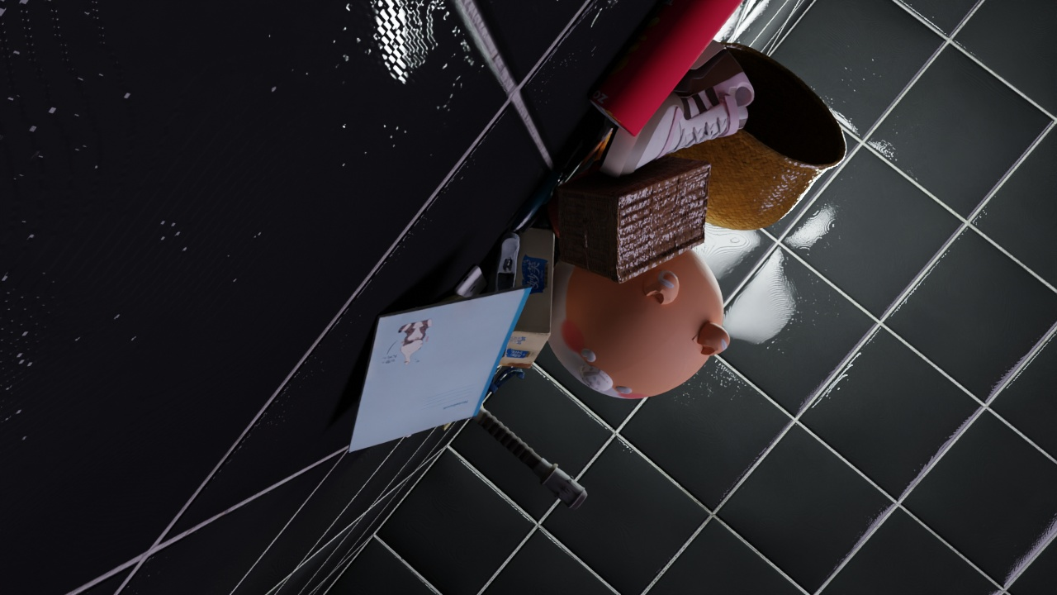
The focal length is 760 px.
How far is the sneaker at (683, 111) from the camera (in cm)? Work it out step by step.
Opposite edges: (605, 173), (732, 54)
Physical size across the line of sight ≈ 22.4 cm
Apparent size = √((732 - 605)² + (173 - 54)²) = 174 px
Distance from the camera = focal length · physical size / apparent size = 760 · 22.4 / 174 = 97.8 cm
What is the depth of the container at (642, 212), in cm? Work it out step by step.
Opposite edges: (555, 217), (706, 217)
Physical size across the line of sight ≈ 19.7 cm
Apparent size = 706 - 555 = 151 px
Distance from the camera = focal length · physical size / apparent size = 760 · 19.7 / 151 = 99.2 cm
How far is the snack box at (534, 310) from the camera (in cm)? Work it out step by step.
Opposite edges: (543, 228), (521, 368)
Physical size across the line of sight ≈ 20.7 cm
Apparent size = √((543 - 521)² + (368 - 228)²) = 142 px
Distance from the camera = focal length · physical size / apparent size = 760 · 20.7 / 142 = 110.8 cm
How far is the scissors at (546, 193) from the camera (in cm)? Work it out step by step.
Opposite edges: (582, 148), (511, 232)
Physical size across the line of sight ≈ 14.2 cm
Apparent size = √((582 - 511)² + (232 - 148)²) = 110 px
Distance from the camera = focal length · physical size / apparent size = 760 · 14.2 / 110 = 98.1 cm
